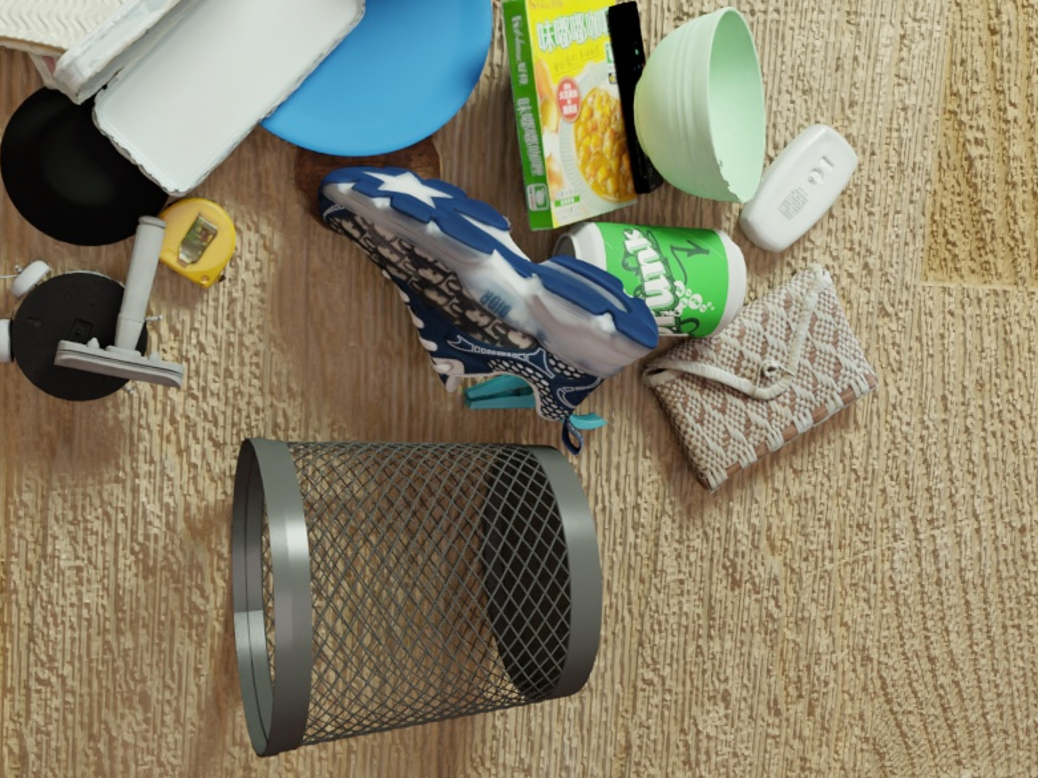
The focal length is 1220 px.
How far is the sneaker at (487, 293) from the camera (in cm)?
89.6
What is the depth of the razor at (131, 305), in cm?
86.8
